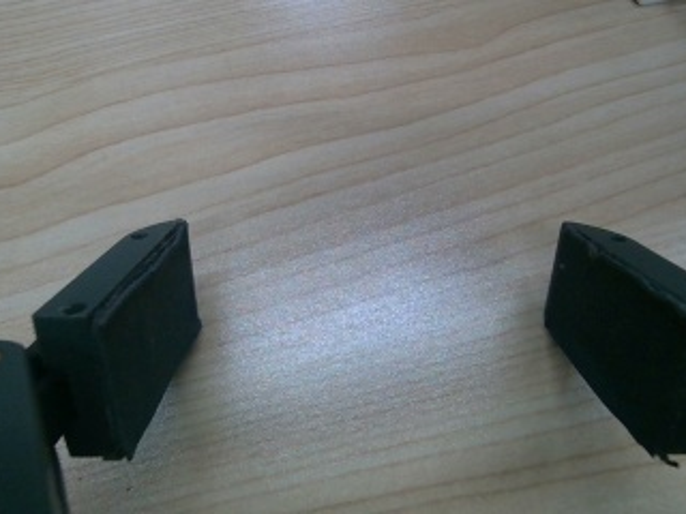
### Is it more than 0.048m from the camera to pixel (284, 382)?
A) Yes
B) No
A) Yes

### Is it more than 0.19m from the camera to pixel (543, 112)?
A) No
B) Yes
A) No

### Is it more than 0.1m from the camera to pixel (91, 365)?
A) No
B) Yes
A) No

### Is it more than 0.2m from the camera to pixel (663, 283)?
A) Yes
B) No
B) No

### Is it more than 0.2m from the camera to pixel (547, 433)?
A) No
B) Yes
A) No

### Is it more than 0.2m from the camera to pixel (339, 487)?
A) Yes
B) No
B) No

